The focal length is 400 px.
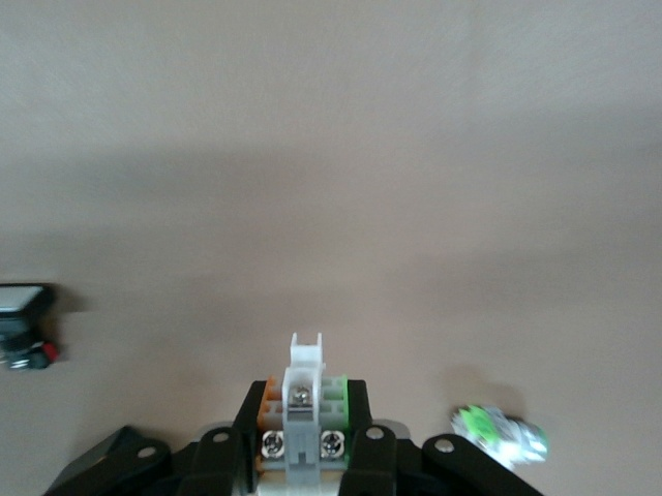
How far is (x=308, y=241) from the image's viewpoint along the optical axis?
0.865ft

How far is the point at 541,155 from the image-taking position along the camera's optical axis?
0.247 m

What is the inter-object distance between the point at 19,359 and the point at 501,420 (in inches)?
13.70

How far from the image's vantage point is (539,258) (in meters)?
0.271

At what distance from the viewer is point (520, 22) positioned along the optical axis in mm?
221

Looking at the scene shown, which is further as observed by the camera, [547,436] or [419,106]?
[547,436]

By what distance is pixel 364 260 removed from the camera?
26.9 centimetres

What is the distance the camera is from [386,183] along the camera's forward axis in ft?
0.824

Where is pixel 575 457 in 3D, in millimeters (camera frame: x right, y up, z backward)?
(204, -173, -336)

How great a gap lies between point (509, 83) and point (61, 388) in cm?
37.5

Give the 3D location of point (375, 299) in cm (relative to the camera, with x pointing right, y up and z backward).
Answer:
(2.9, -3.2, -28.0)

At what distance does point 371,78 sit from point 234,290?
0.532 feet

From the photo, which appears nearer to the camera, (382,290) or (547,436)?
(382,290)

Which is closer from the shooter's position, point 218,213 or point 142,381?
point 218,213

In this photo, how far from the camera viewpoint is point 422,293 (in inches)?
10.98

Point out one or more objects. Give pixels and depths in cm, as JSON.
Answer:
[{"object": "red button", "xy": [50, 352], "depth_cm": 28.3}]

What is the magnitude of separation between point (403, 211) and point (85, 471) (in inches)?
8.16

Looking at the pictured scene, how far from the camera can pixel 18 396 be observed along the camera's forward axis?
0.303m
